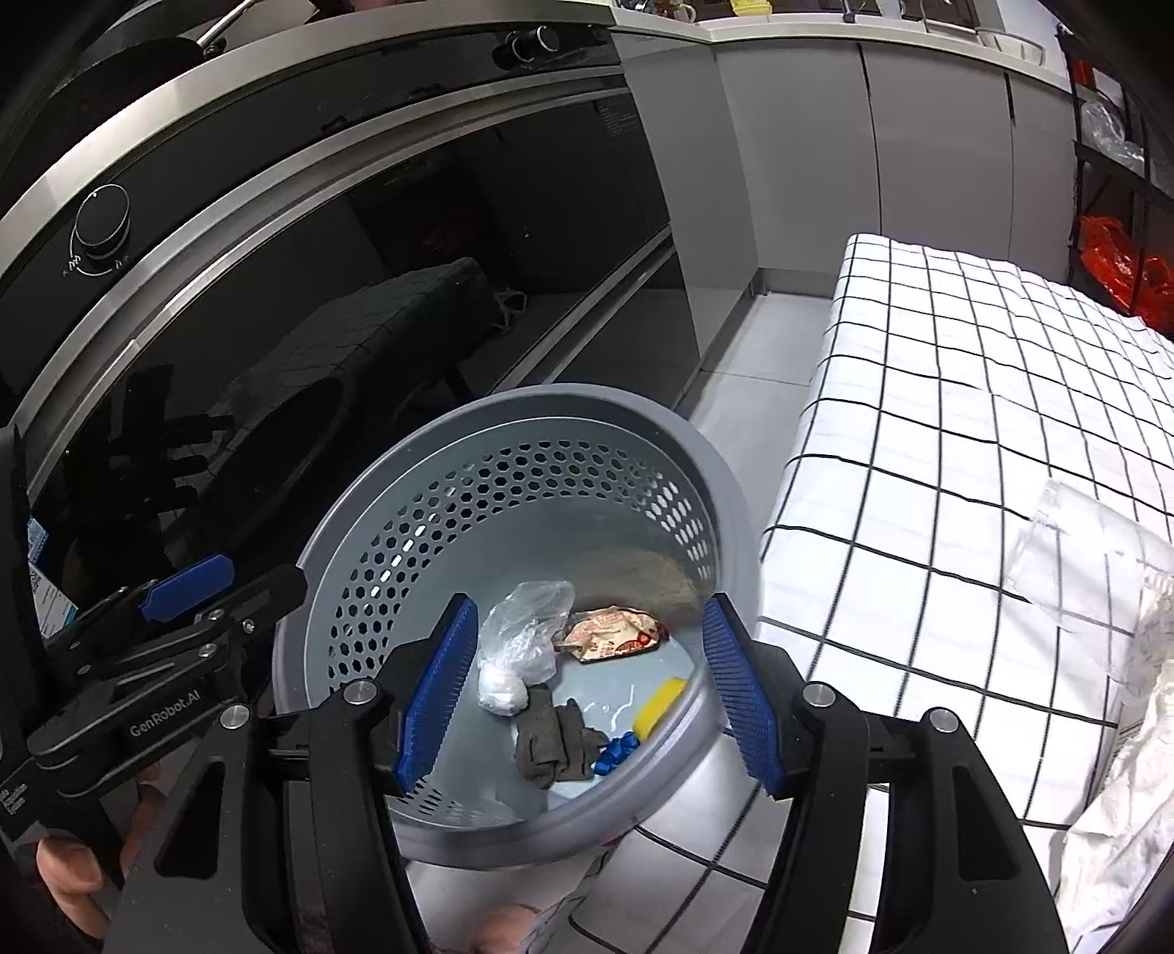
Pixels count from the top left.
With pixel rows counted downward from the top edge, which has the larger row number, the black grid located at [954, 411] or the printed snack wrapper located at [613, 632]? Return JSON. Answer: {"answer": "the printed snack wrapper"}
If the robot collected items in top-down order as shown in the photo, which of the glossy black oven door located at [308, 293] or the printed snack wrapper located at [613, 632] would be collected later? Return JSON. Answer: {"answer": "the printed snack wrapper"}
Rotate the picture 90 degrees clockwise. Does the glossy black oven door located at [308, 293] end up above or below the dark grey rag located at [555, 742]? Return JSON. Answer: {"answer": "above"}
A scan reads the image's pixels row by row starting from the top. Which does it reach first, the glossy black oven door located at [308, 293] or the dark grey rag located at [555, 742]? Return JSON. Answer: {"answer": "the glossy black oven door"}
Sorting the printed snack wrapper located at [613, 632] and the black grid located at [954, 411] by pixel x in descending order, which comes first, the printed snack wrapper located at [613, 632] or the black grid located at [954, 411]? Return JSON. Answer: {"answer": "the black grid"}
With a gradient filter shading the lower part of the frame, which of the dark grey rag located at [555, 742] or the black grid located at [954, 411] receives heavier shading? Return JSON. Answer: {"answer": "the dark grey rag"}
